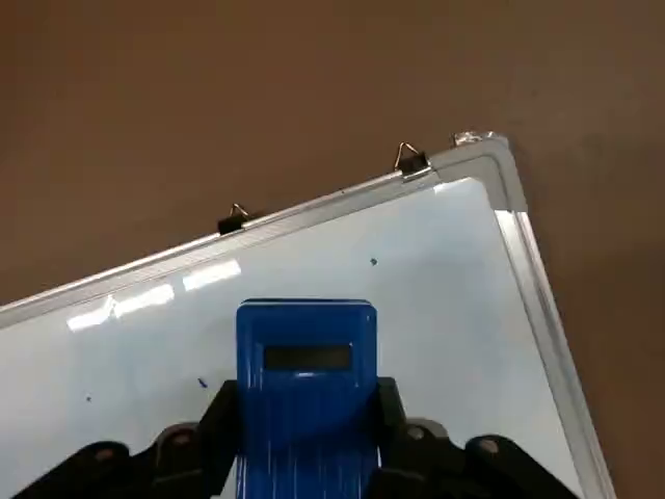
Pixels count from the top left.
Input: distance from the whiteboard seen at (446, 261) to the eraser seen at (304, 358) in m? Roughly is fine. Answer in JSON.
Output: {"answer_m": 0.14}
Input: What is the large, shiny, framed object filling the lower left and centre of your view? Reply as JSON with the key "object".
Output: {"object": "whiteboard"}
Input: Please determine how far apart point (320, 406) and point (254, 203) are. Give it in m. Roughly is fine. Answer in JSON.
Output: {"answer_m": 0.17}
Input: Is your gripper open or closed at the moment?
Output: Closed on a blue object
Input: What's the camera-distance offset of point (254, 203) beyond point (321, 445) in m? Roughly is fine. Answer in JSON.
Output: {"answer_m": 0.13}
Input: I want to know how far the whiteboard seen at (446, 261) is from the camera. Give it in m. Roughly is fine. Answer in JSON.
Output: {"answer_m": 0.24}
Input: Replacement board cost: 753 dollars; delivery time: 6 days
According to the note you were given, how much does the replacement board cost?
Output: The replacement board costs 753 dollars.
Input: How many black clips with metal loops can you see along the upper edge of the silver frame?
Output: Two clips
